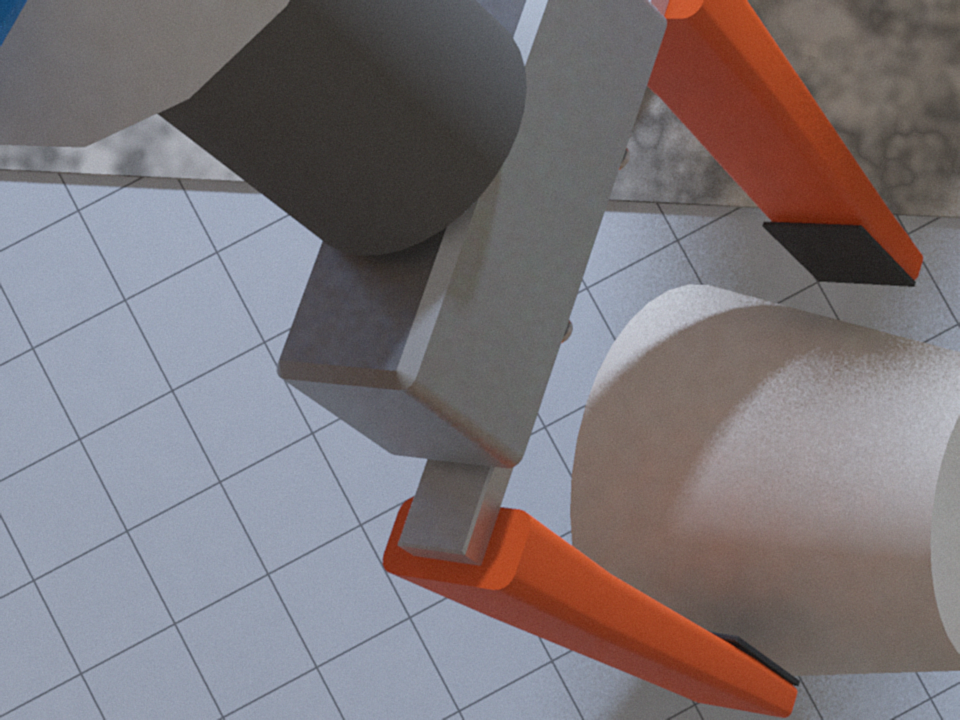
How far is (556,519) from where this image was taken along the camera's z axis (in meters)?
0.629

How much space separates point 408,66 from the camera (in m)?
0.395

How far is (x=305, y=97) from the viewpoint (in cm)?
38.7

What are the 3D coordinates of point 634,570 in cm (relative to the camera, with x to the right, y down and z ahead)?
(3.2, 4.4, 53.6)

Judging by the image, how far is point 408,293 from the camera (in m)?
0.420

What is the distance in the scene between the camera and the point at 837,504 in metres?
0.511

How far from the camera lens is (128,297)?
63.6 centimetres

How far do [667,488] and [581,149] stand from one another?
107 millimetres

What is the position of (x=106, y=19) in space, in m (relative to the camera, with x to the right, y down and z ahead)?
(-0.049, -0.045, 0.341)

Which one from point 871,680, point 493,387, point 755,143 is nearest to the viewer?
point 493,387

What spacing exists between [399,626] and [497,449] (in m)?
0.200

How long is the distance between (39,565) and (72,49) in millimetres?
301

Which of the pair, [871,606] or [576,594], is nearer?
[576,594]

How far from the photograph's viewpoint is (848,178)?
1.706 ft

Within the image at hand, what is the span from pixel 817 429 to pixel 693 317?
0.149ft

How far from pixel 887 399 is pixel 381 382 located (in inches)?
5.47

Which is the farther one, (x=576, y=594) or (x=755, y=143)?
(x=755, y=143)

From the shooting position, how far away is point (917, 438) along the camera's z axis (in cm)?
50.8

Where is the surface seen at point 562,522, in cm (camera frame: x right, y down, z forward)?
(2.0, 4.0, 62.9)

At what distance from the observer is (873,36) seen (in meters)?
0.643

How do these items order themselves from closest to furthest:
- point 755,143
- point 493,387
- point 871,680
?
point 493,387 < point 755,143 < point 871,680

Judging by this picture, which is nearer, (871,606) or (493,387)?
(493,387)

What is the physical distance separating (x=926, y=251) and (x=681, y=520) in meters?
0.143
